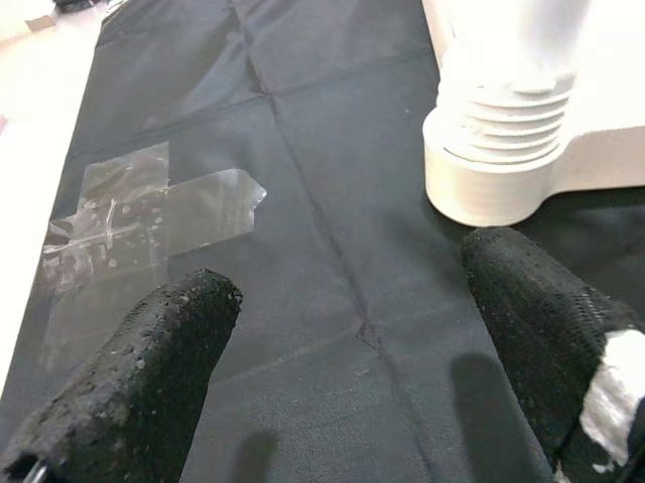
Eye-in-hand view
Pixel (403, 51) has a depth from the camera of 290 millimeters.
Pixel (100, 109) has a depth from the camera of 320 millimeters.
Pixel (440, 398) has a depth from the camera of 143 millimeters.
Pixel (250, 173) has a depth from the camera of 235 millimeters.
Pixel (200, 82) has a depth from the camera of 315 millimeters.
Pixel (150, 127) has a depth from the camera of 286 millimeters.
